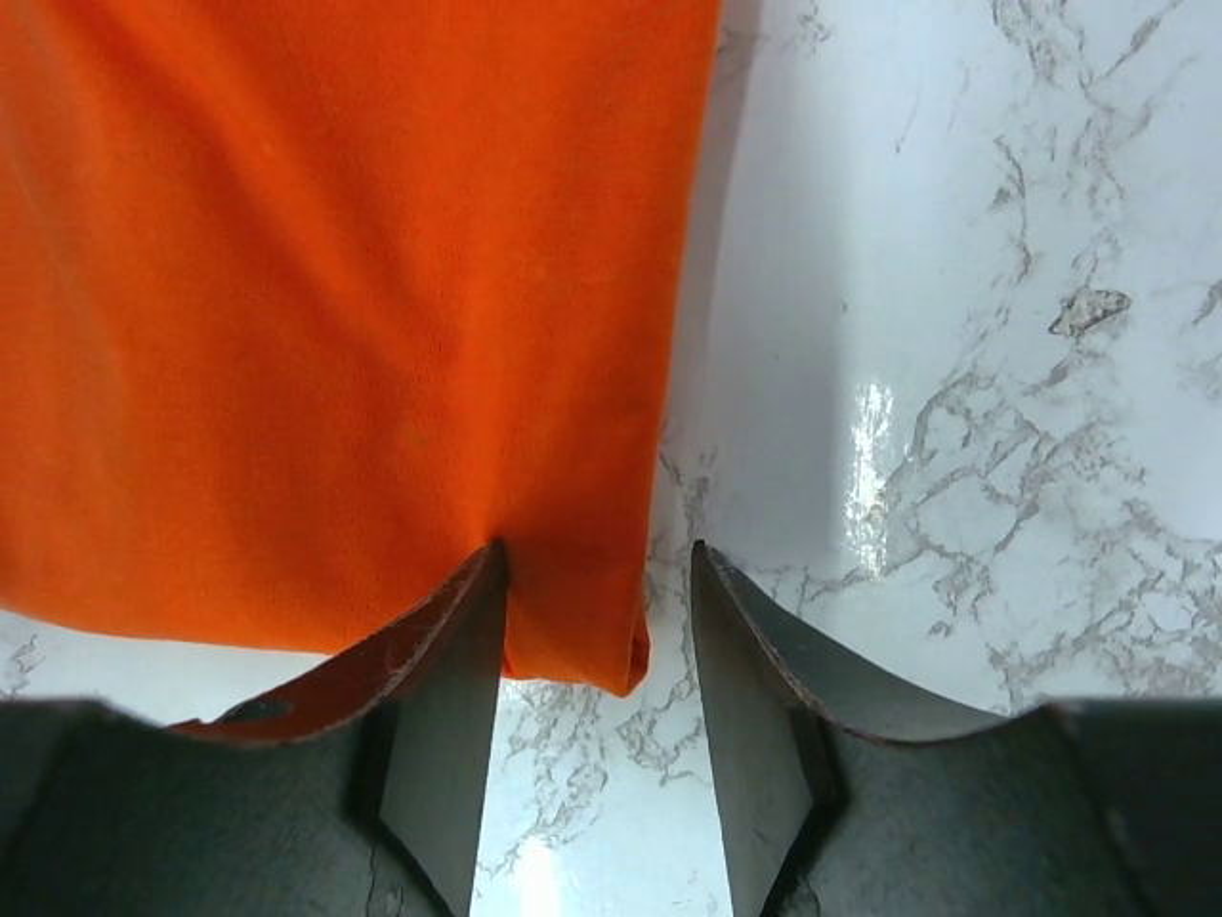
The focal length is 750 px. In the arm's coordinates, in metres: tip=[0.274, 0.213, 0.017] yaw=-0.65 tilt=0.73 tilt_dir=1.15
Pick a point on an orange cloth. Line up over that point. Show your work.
Orange cloth: at (340, 253)
Spot straight below the gripper: (597, 564)
Error right in the image: about -0.047 m
Error up in the image: about 0.061 m
Image right, in the arm's axes = (cos(yaw), sin(yaw)) = (cos(-0.65), sin(-0.65)) = (0.796, -0.605)
Image up, in the arm's axes = (-sin(yaw), cos(yaw)) = (0.605, 0.796)
Move = error right * image right + error up * image up = -0.047 * (0.796, -0.605) + 0.061 * (0.605, 0.796) = (-0.001, 0.077) m
New position = tip + move = (0.274, 0.213) + (-0.001, 0.077) = (0.273, 0.290) m
Distance to move = sqrt((-0.001)^2 + 0.077^2) = 0.077 m
Lined up to begin with (within 0.02 m)? 0.077 >= 0.02, so no
